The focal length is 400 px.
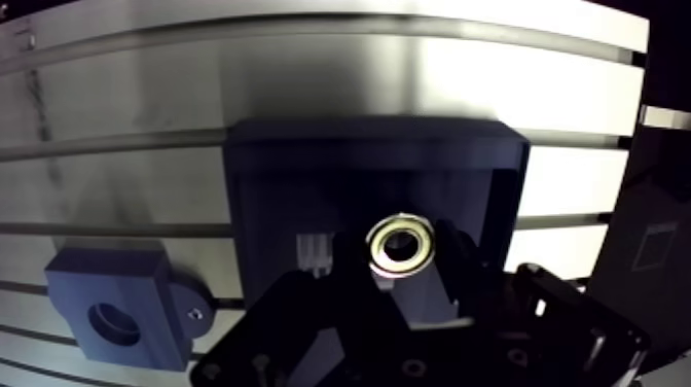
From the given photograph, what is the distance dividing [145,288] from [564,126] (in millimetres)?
232

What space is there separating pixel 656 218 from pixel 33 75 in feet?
6.804

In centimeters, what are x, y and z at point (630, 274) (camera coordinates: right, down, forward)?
(147.6, 37.7, 150.2)

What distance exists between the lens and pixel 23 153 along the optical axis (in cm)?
17.7

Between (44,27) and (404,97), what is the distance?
18.1 cm

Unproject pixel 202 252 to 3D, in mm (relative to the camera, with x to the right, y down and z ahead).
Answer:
(-69, 30, 204)

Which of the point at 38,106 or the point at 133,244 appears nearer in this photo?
the point at 38,106

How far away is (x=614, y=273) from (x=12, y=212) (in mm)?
2039

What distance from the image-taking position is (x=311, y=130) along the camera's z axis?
6.13 inches

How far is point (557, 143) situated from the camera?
0.187 metres

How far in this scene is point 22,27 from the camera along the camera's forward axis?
141 millimetres

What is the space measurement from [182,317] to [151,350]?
0.030m

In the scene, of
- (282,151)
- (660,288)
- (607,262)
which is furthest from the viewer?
(660,288)

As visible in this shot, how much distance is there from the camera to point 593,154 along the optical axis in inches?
7.29

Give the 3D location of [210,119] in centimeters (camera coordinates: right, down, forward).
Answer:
(-5.5, -3.5, 17.1)

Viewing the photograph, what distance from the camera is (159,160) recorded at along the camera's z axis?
0.590ft

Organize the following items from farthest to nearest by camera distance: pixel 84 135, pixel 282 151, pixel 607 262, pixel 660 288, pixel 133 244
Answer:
pixel 660 288, pixel 607 262, pixel 133 244, pixel 84 135, pixel 282 151

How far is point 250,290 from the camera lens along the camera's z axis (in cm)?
18.3

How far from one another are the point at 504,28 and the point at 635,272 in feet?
6.597

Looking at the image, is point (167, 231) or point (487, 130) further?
point (167, 231)

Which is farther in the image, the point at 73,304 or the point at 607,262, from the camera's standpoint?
the point at 607,262

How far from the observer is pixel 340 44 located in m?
0.159

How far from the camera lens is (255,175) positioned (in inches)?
6.99
